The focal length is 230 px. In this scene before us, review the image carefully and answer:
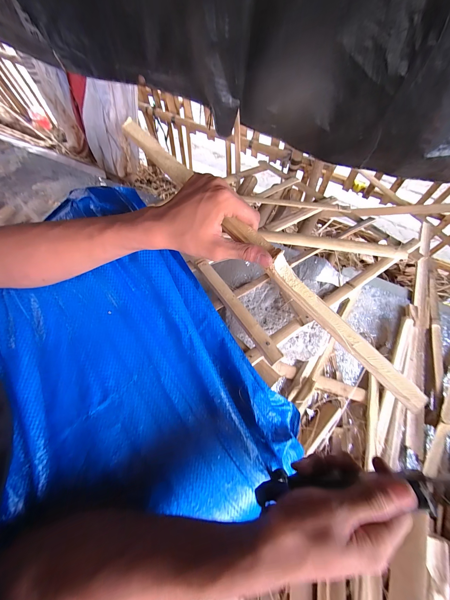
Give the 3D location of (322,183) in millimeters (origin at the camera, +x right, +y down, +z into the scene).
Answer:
(448, -536, 1052)

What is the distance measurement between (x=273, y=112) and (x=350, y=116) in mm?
233

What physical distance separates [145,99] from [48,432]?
1360mm

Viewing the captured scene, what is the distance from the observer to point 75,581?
8.04 inches

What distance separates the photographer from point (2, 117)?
4.847 feet

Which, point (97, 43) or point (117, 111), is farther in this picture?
point (117, 111)

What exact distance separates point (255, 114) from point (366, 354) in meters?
0.821

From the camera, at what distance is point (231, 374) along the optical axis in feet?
1.059

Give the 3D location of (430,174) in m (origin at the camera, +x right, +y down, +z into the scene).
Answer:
(0.623, -0.382, 0.690)

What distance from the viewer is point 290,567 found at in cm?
17.7

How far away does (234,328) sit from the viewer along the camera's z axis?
1.383ft

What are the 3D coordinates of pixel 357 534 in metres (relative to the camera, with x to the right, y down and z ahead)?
(0.105, 0.185, 0.180)

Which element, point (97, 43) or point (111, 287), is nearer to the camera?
point (111, 287)

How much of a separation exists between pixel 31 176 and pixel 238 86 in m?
0.657

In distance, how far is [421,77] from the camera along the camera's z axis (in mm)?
475

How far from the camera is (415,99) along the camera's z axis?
0.510m

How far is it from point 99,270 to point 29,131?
1820mm

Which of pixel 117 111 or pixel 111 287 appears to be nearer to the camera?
pixel 111 287

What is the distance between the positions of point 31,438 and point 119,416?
0.112 meters

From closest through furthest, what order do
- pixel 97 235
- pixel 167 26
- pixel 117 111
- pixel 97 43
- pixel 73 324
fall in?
pixel 97 235, pixel 73 324, pixel 167 26, pixel 97 43, pixel 117 111

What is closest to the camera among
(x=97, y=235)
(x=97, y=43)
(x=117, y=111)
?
(x=97, y=235)

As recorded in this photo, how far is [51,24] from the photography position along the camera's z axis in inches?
28.42

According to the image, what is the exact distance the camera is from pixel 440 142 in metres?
0.600
